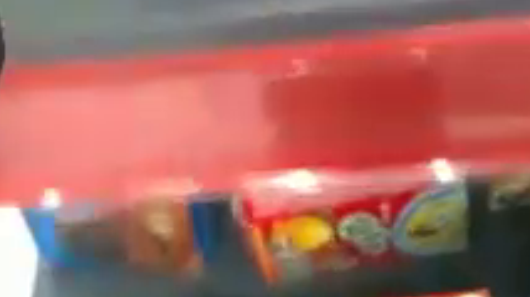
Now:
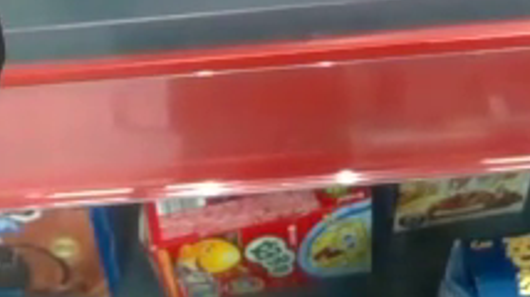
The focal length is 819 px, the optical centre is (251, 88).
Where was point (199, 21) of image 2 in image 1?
[287, 12]
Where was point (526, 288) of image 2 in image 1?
out of view
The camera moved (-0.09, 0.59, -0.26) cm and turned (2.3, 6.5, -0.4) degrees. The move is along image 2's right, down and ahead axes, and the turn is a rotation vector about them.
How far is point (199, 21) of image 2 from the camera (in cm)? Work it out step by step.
Match in image 1: (287, 12)
Lens distortion: small
With the camera's turn undone = (287, 12) rotated by (-2.3, -6.5, 0.4) degrees = (194, 45)
Disparity in y = 45 − 21 = 24 px
Pixels from centre = 45 − 88 = -43 px
Depth = (focal length × move down − pixels from centre × move ahead) ÷ disparity = (819 × 0.59 − (-43) × (-0.26)) ÷ 24 = (483.21 − 11.18) ÷ 24 = 472.03 ÷ 24 = 19.7 cm
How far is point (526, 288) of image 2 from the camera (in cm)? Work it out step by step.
Match in image 1: out of view, so can't triangulate
Depth ≈ 40.1 cm
